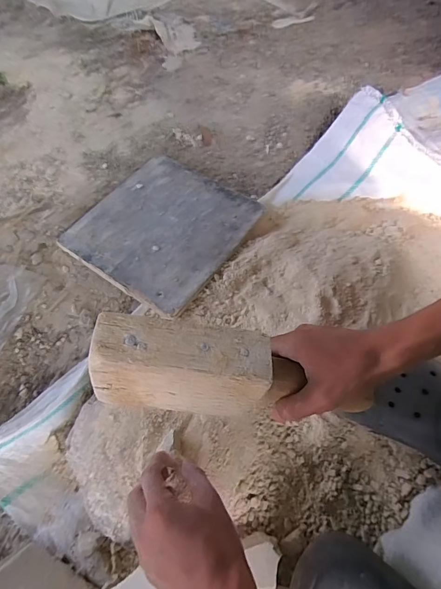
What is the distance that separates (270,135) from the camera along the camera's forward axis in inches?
27.64

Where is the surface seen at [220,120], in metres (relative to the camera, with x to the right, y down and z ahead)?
(0.000, -0.340, 0.727)

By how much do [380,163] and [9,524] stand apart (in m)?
0.757

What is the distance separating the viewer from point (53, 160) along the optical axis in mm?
654

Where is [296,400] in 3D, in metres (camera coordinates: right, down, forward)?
(0.065, 0.092, 0.322)

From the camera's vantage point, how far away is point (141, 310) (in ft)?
1.739

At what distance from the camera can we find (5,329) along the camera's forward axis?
526 millimetres

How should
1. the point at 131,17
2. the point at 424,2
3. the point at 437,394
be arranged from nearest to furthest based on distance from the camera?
the point at 437,394 → the point at 131,17 → the point at 424,2

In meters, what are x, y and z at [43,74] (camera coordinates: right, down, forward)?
(-0.350, -0.434, 0.734)

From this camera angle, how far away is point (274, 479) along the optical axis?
0.441 meters

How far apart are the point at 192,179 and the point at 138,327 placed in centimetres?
40.7

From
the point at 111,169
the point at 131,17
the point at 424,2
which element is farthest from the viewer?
the point at 424,2

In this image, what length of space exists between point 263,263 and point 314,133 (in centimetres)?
33.2

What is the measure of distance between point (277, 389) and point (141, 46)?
2.549 ft

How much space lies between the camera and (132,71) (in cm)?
75.2

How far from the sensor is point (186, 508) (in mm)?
322

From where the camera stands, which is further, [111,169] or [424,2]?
[424,2]

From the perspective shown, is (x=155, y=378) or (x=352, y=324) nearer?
(x=155, y=378)

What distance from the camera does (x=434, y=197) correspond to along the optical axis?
0.647 meters

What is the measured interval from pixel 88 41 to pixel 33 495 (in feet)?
2.757

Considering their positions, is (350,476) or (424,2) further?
(424,2)

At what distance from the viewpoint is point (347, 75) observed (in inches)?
30.98

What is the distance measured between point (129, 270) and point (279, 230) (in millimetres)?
242
